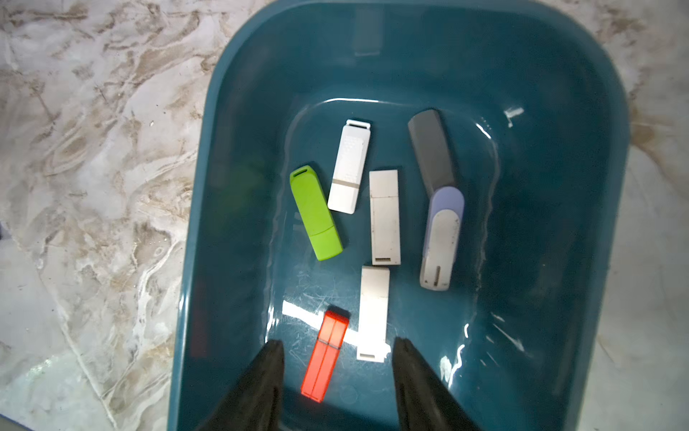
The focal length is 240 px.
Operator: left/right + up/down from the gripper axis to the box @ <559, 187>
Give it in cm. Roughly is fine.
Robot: Right by 9 centimetres, up by 5 centimetres
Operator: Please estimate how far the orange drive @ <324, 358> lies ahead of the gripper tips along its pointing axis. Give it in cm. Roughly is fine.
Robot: 4 centimetres
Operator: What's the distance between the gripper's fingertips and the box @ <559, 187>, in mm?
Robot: 113 millimetres
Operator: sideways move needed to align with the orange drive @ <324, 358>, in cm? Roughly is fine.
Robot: Left by 1 centimetre
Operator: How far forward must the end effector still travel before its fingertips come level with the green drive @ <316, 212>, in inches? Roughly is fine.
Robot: 3 inches
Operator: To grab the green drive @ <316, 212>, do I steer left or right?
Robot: Left
